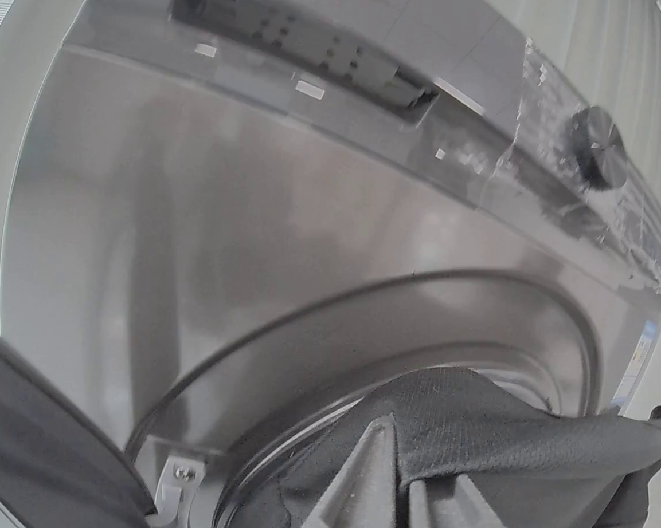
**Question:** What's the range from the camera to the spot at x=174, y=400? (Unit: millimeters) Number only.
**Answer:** 135

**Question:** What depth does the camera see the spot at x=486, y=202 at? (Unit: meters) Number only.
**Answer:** 0.136

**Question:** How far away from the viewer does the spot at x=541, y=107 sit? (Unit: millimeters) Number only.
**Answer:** 129

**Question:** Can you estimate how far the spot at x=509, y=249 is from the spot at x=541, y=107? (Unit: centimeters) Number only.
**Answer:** 8.7

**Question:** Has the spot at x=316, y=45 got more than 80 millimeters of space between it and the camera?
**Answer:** yes

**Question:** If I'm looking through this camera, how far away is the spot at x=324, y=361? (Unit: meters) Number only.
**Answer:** 0.150

